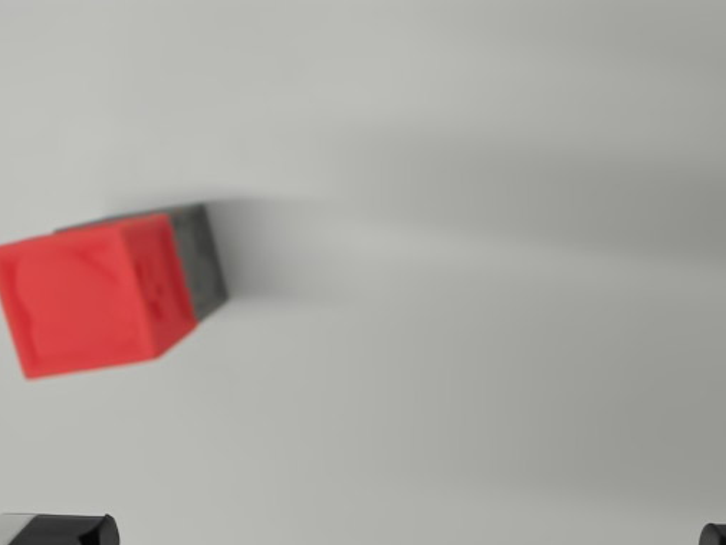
- Estimate the camera's range to the grey cube. Report lengths in cm. Round it.
= 37
